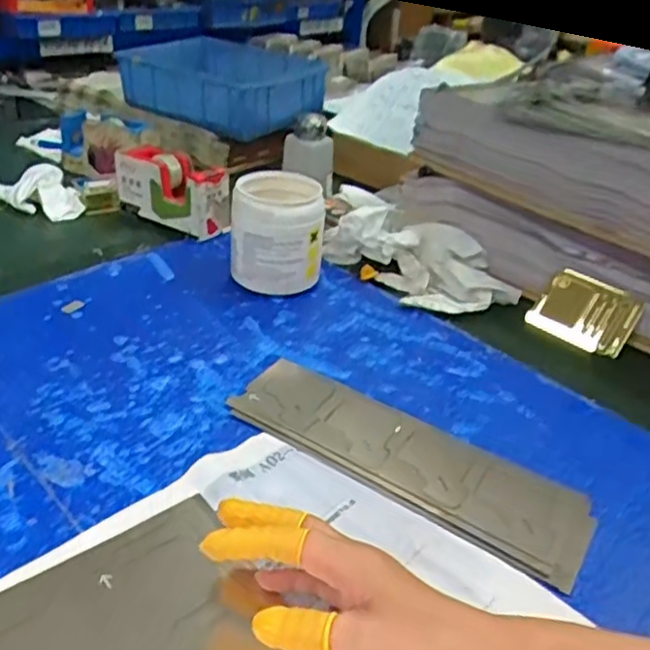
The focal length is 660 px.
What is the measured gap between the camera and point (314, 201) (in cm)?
65.0

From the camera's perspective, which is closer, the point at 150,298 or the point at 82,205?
the point at 150,298

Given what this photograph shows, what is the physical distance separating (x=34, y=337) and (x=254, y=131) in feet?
1.412

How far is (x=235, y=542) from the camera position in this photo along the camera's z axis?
0.353 meters

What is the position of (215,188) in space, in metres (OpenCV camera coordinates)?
(-0.125, -0.156, 0.753)

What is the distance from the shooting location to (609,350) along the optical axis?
681 mm

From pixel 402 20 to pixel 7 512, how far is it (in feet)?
7.572

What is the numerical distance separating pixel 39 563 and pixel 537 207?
1.826ft

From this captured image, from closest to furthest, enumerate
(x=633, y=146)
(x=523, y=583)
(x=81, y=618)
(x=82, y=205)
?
1. (x=81, y=618)
2. (x=523, y=583)
3. (x=633, y=146)
4. (x=82, y=205)

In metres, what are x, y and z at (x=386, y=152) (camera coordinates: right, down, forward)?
(0.085, -0.239, 0.912)

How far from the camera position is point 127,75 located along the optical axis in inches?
38.23

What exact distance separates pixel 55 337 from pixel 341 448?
282 mm

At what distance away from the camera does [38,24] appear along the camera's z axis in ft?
5.956

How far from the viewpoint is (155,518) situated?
17.02 inches

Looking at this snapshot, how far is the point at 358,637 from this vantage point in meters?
0.308

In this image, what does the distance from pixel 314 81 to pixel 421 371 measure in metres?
0.523

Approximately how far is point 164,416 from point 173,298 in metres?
0.172

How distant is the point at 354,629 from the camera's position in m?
0.309

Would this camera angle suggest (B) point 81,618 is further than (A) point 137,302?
No

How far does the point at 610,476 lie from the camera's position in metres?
0.510

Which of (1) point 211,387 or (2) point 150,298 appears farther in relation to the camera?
(2) point 150,298

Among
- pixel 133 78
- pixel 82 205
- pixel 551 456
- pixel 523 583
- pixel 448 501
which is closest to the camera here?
pixel 523 583

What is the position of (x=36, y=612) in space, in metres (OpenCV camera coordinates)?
(-0.162, 0.161, 0.369)
